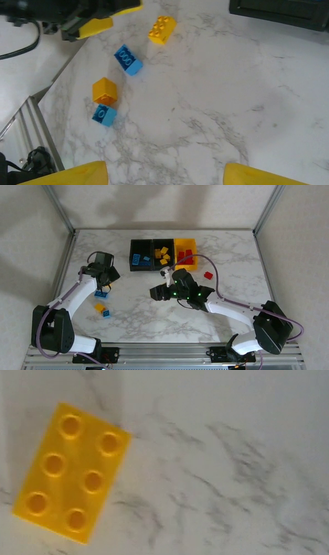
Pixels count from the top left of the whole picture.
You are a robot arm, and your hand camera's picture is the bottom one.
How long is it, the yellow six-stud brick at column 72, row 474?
4.7 cm
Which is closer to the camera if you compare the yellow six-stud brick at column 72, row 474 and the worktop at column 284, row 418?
the yellow six-stud brick
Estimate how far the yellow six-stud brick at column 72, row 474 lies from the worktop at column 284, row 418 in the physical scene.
10.8 cm
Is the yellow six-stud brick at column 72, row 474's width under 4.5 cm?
yes
